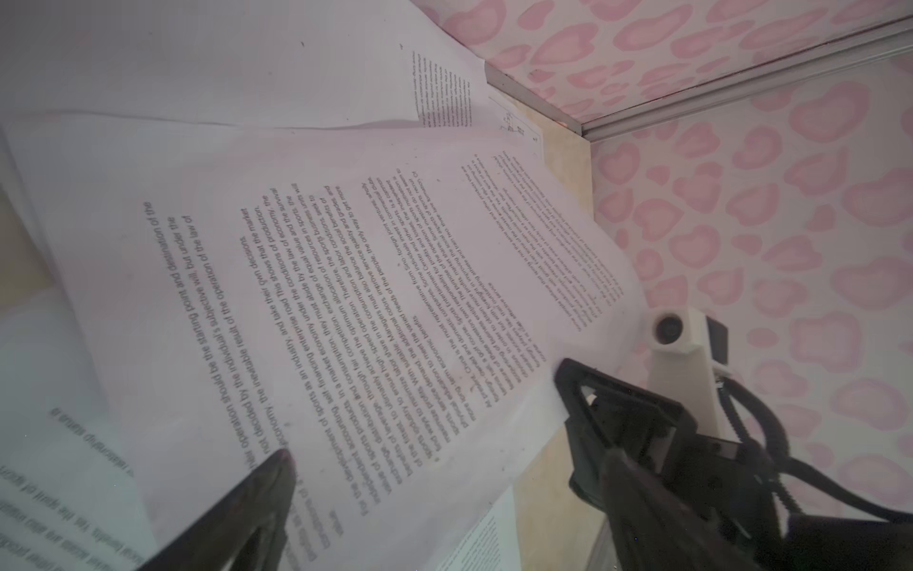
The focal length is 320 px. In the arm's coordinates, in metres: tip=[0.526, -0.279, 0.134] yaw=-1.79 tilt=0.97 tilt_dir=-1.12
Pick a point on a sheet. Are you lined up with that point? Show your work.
Sheet: at (340, 296)
Spot straight below the gripper: (320, 417)
Gap right in the image ≈ 0.018 m
Gap up in the image ≈ 0.050 m
Image right, in the arm's axes = (cos(yaw), sin(yaw)) = (cos(-1.79), sin(-1.79)) = (-0.217, -0.976)
Image up, in the arm's axes = (-sin(yaw), cos(yaw)) = (0.976, -0.217)
Move = gap right × image right + gap up × image up = 0.018 × (-0.217, -0.976) + 0.050 × (0.976, -0.217) = (0.045, -0.028) m
Target = tip + move = (0.526, -0.279) + (0.045, -0.028) = (0.571, -0.307) m
Length of the move = √(0.045² + (-0.028)²) = 0.053 m
Lined up (within 0.02 m)? 0.053 ≥ 0.02, so no
